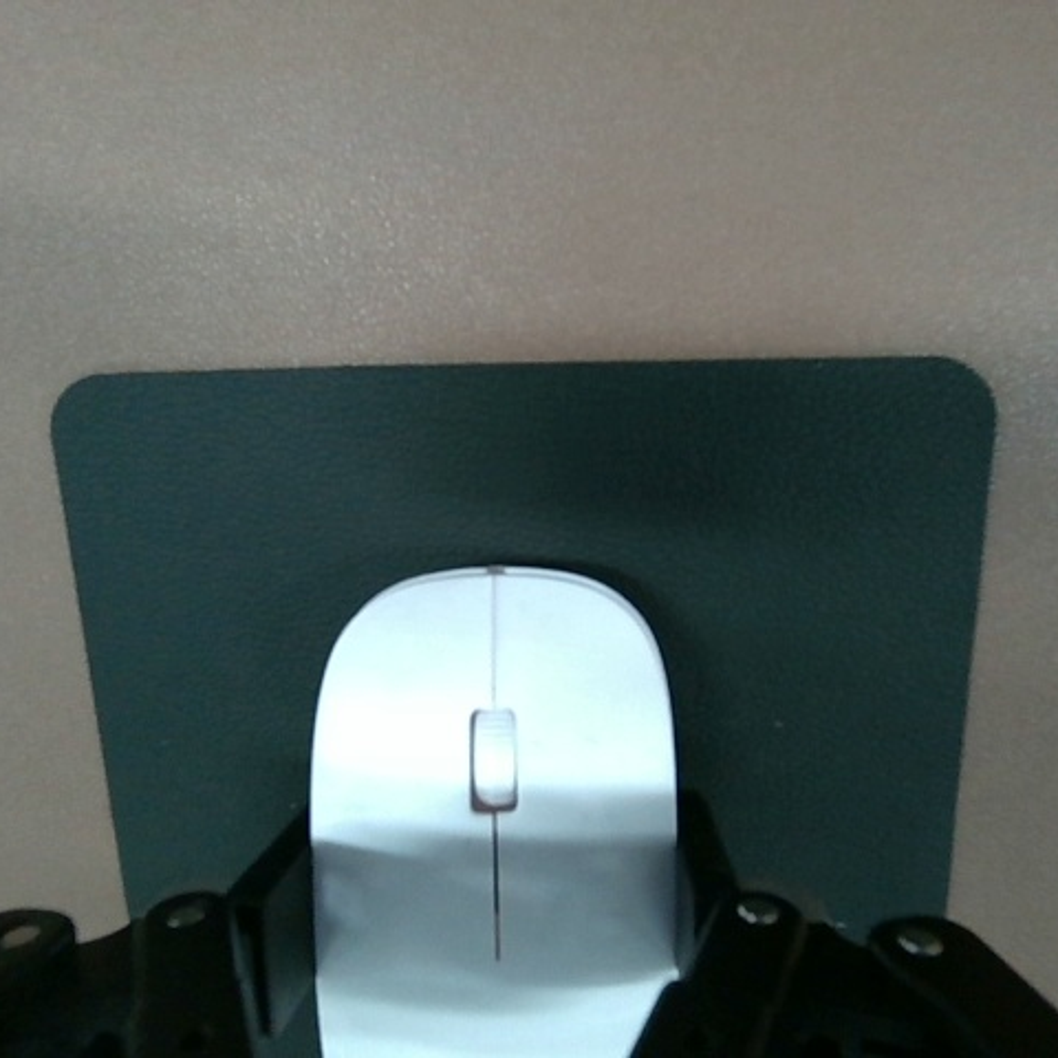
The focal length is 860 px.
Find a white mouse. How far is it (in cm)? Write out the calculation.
Position in the image: (492, 810)
Opposite edges: (311, 812), (675, 812)
Size in pixels = 675 − 311 = 364 px
Actual size ≈ 5.6 cm
Depth = focal length × actual size ÷ size in pixels = 860 × 5.6 ÷ 364 = 13.2 cm
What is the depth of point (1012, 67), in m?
0.130
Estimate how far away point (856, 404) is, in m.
0.142
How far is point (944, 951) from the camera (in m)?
0.103
